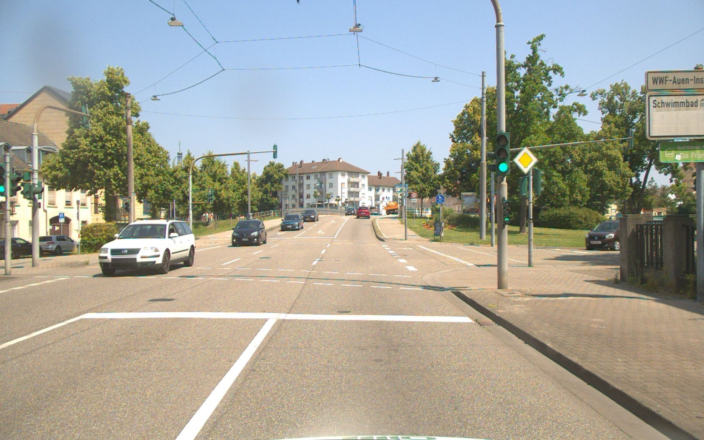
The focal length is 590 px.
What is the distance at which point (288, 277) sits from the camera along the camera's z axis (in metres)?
15.4

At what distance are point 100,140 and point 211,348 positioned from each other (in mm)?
36385

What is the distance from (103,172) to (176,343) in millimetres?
35575

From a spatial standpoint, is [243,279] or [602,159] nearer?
[243,279]

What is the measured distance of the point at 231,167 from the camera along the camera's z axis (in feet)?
231

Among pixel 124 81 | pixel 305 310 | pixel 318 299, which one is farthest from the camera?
pixel 124 81

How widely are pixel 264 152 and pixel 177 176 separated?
37.9ft

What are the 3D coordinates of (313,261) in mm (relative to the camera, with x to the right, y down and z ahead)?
(-1602, 1553, 21260)

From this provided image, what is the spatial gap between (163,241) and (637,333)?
13.1m

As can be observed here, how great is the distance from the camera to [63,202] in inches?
2084

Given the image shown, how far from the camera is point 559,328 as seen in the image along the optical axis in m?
8.01

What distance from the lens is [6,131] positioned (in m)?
52.6

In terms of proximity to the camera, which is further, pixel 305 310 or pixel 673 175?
pixel 673 175

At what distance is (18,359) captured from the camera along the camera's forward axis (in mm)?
6371

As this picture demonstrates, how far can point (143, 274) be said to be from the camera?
16.6 meters

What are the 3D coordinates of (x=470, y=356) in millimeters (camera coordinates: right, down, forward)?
(1274, 1509, 6665)

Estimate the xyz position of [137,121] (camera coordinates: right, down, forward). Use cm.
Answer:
(-1782, -734, 4790)

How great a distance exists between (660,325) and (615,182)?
70095 millimetres

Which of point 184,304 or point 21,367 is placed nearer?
point 21,367

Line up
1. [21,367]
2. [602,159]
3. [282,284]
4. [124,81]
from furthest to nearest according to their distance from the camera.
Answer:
[602,159], [124,81], [282,284], [21,367]

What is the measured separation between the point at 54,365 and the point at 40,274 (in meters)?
13.4

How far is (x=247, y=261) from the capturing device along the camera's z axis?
69.3 ft

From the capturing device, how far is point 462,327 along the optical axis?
8649 millimetres
